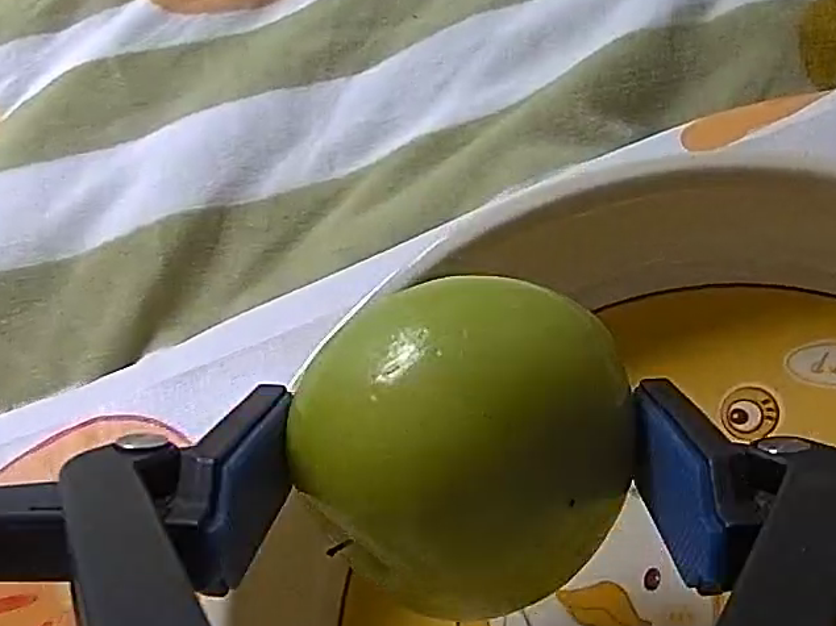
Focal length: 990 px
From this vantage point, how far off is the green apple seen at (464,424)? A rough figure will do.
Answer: 12 cm
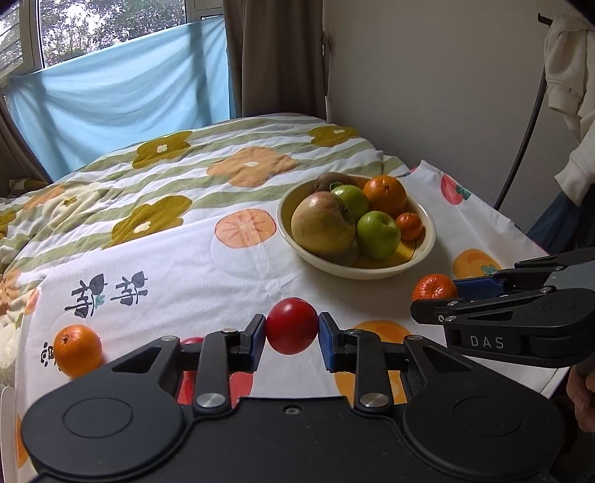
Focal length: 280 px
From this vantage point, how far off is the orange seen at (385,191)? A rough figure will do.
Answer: 34 cm
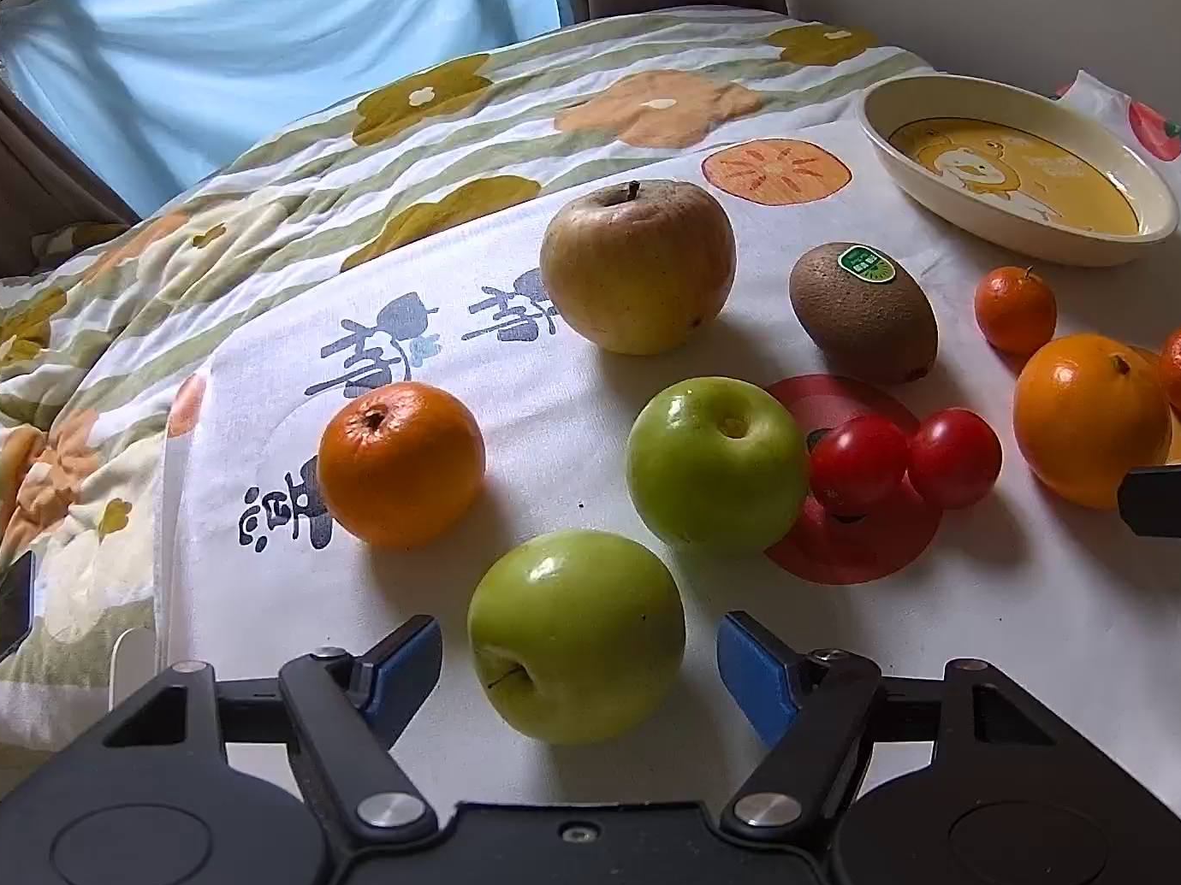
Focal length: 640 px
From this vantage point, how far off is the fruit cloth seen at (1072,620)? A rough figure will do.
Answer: 15 cm
